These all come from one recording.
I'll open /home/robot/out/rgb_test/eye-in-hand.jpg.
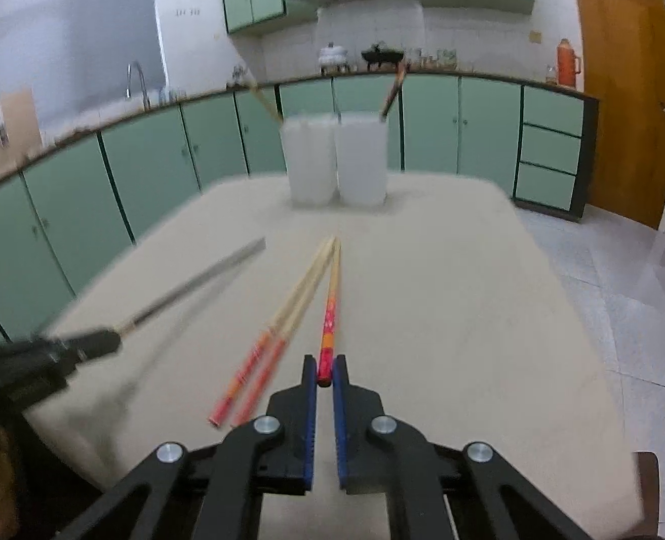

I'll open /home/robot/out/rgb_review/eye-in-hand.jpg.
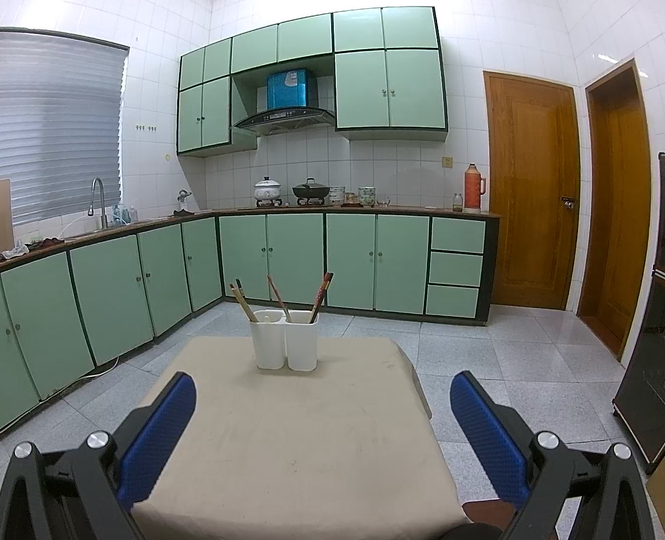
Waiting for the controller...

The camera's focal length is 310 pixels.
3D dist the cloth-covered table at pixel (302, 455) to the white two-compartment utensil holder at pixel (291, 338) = 27.9 cm.
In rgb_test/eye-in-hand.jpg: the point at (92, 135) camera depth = 104.3 cm.
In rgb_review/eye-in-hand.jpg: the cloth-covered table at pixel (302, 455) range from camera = 43.3 cm.
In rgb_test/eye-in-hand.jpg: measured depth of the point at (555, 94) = 115.8 cm.
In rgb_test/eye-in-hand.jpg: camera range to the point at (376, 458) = 6.8 cm.
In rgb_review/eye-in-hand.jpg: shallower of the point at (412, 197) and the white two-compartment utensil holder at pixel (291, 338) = The white two-compartment utensil holder at pixel (291, 338).
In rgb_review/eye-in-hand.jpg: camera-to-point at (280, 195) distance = 279.9 cm.
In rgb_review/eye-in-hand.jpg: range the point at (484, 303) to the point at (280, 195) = 196.6 cm.
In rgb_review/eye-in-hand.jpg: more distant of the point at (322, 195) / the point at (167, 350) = The point at (322, 195).
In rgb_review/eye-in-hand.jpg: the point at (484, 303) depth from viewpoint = 198.7 cm.
